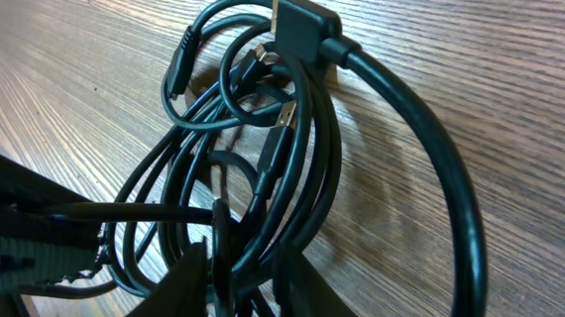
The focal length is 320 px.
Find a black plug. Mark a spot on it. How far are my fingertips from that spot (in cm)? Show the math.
Where the fingertips would meet: at (244, 257), depth ≈ 9.5 cm
Black plug: at (182, 61), depth ≈ 19.0 cm
Forward = object depth − fingertip depth = 19.0 − 9.5 = 9.5 cm
Right of the fingertips ≈ -3.6 cm
Down from the fingertips ≈ -8.1 cm
Distance = √(forward² + right² + down²) = √(9.5² + (-3.6)² + (-8.1)²) = 13.0 cm
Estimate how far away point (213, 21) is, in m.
0.209
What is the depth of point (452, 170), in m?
0.069
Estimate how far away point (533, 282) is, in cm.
10.9
